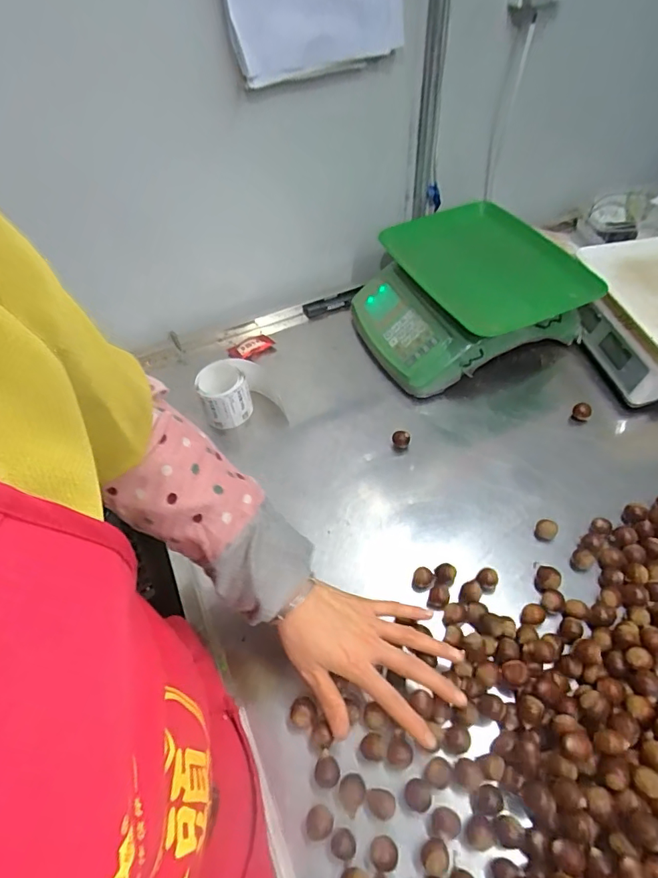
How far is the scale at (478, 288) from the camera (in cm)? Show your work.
Edges: (361, 340), (578, 259)
Actual size ≈ 36.3 cm
Size in the image = √((578 - 361)² + (340 - 259)²) = 232 px
Focal length ≈ 490 px
Depth = focal length · actual size / size in the image = 490 · 36.3 / 232 = 76.7 cm
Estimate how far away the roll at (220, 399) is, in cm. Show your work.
Edges: (212, 362), (238, 427)
Actual size ≈ 10.0 cm
Size in the image = √((238 - 212)² + (427 - 362)²) = 70 px
Depth = focal length · actual size / size in the image = 490 · 10.0 / 70 = 70.0 cm
